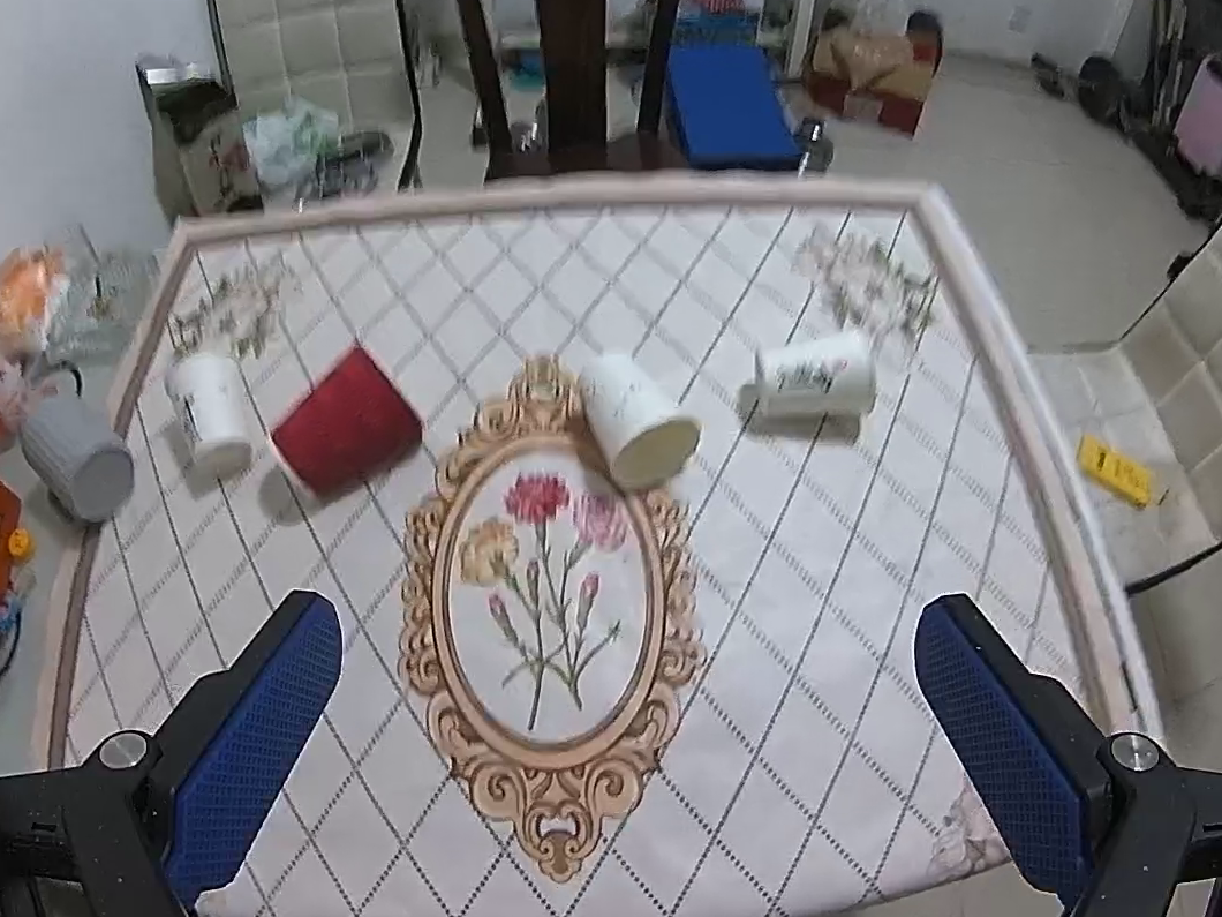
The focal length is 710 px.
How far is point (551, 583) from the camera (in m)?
0.50
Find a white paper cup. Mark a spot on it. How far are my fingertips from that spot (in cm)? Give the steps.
Where the fingertips would meet: pixel (631, 595), depth ≈ 12.9 cm
White paper cup: pixel (647, 438), depth ≈ 50.5 cm
Ahead = object depth - fingertip depth = 50.5 - 12.9 = 37.6 cm
Right of the fingertips ≈ 1.4 cm
Down from the fingertips ≈ -0.9 cm
Distance = sqrt(ahead^2 + right^2 + down^2) = sqrt(37.6^2 + 1.4^2 + (-0.9)^2) = 37.6 cm
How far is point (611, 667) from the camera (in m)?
0.47
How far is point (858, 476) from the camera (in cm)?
55.4
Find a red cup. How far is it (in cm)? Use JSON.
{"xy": [353, 422], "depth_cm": 49.9}
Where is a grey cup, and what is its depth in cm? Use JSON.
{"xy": [84, 465], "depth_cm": 46.2}
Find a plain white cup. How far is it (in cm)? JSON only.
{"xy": [205, 386], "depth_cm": 52.0}
